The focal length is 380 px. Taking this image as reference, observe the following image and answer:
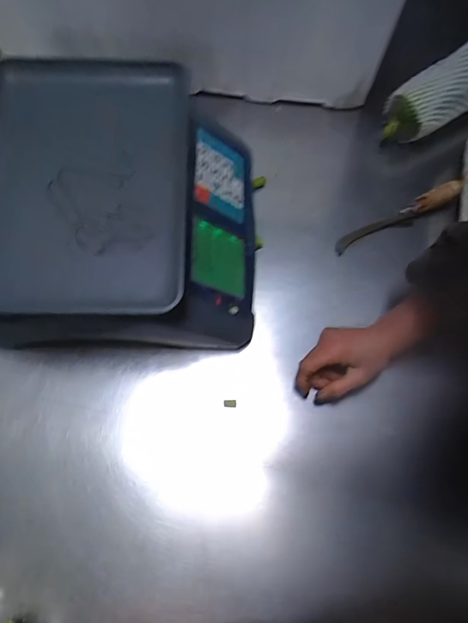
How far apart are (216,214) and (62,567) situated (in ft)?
1.596

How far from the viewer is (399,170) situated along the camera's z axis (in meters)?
0.714

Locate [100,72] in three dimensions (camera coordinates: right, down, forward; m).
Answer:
(-0.166, -0.291, 0.515)

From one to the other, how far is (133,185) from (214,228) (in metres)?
0.113

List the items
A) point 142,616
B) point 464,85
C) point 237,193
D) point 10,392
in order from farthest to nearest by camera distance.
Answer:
point 464,85
point 237,193
point 10,392
point 142,616

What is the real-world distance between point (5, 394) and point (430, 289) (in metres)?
0.538

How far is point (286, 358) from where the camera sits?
519 mm

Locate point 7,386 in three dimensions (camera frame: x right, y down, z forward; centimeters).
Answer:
(-29.8, 10.0, 49.0)

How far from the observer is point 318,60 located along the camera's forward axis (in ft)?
2.935

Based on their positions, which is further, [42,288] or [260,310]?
[260,310]

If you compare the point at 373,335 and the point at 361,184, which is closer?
the point at 373,335

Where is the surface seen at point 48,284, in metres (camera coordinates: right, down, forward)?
(-0.198, -0.026, 0.411)

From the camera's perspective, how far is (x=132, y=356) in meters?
0.510

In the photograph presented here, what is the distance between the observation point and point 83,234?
0.438 metres

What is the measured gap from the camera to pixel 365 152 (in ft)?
2.266

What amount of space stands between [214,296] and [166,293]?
0.248 feet

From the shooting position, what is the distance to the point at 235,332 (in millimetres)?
500

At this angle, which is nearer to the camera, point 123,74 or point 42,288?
point 42,288

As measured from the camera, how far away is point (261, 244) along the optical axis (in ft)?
1.947

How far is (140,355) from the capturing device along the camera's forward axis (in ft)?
1.680

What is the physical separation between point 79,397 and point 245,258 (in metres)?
0.298

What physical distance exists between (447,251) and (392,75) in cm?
49.9

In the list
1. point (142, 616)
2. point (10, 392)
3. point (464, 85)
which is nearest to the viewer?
point (142, 616)
